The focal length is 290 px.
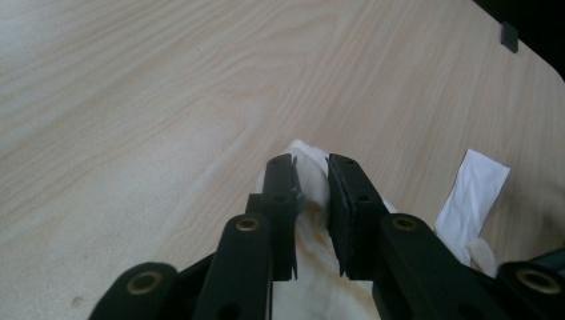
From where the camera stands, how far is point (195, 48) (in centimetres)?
16.0

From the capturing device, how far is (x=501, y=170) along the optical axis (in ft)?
0.705

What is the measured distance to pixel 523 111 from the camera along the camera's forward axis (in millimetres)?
262

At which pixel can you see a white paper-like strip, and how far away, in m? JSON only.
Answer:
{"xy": [475, 191], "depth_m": 0.194}

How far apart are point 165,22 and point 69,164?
0.306ft

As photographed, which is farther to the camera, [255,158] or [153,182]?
[255,158]

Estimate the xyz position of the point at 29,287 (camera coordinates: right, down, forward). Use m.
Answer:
(-0.085, 0.043, 0.097)

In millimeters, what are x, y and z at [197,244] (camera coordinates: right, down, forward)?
(-35, 35, 120)

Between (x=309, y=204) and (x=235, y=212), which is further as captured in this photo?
(x=235, y=212)

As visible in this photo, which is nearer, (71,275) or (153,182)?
(71,275)

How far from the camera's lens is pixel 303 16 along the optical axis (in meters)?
0.205

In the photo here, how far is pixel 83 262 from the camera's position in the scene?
10.4 cm

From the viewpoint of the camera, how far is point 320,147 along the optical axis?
16.3 cm

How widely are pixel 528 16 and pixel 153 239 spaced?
0.446 metres

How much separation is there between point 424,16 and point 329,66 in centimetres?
14.3

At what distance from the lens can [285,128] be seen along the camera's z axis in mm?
160

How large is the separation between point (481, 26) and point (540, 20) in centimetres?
9.4

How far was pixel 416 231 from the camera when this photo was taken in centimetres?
6.7
